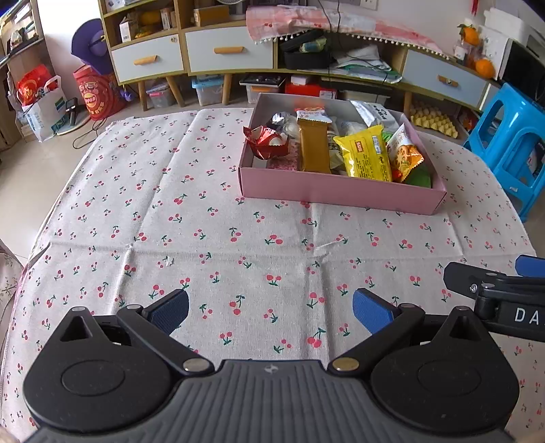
[request] Work out how far the spot at pixel (x=370, y=178) is from the camera's viewpoint.
[reply] Roughly 10.6 inches
[request] Depth reading at the spot at pixel (x=150, y=108)?
[reply] Roughly 43.4 inches
[request] The spot at pixel (x=376, y=254): less than 5 inches from camera? Yes or no?
[reply] No
[request] How far from the camera would you say the spot at pixel (x=362, y=242) is?
[reply] Roughly 10.3 inches
